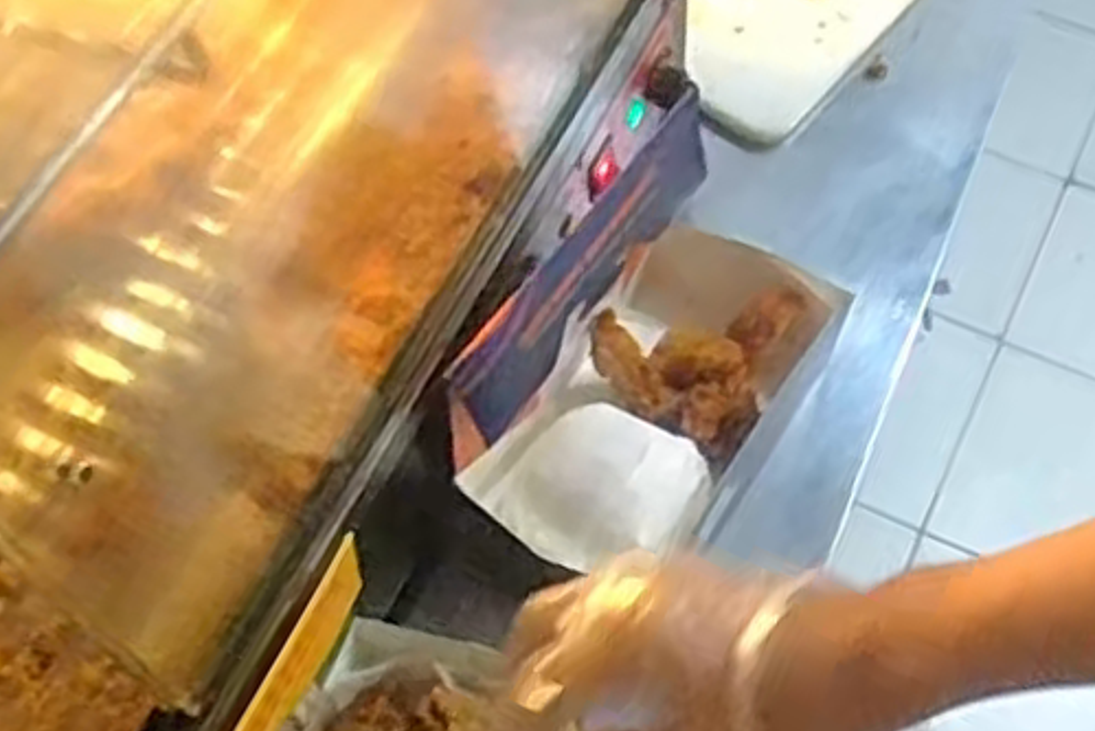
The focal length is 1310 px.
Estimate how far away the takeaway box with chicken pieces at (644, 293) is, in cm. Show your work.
Edge pixels: (690, 86), (565, 570)
True size: about 23.5 cm
Size in pixels = sqrt((690 - 565)^2 + (570 - 86)^2) = 500 px
Distance from the camera = focal length * true size / size in pixels = 1310 * 23.5 / 500 = 61.6 cm
